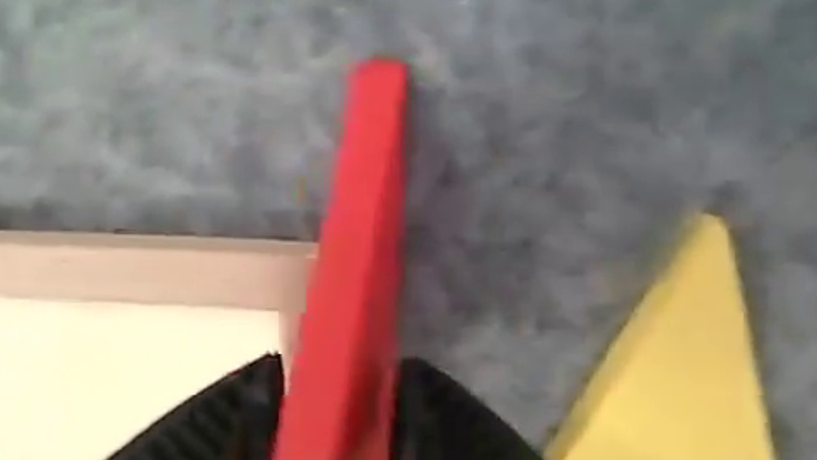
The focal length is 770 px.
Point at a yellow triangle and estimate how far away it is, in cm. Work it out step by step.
Pixel: (665, 450)
Edges: (563, 425), (759, 386)
Size in the image = √((759 - 563)² + (425 - 386)²) = 200 px
True size ≈ 3.5 cm
Depth = focal length · true size / size in the image = 770 · 3.5 / 200 = 13.5 cm
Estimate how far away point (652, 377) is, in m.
0.138
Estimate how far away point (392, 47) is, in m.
0.128
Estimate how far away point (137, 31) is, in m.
0.128
